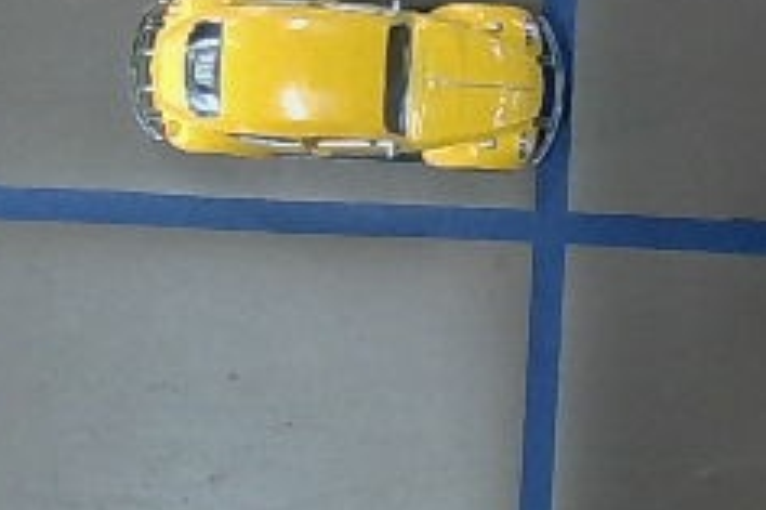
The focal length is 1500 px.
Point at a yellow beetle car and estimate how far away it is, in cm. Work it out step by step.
Position in the image: (241, 73)
Edges: (344, 159), (352, 3)
Size in pixels = √((352 − 344)² + (159 − 3)²) = 156 px
Real size ≈ 4.4 cm
Distance from the camera = focal length × real size / size in pixels = 1500 × 4.4 / 156 = 42.3 cm
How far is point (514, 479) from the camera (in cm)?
47.4
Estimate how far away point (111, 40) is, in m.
0.459
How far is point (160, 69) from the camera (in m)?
0.434
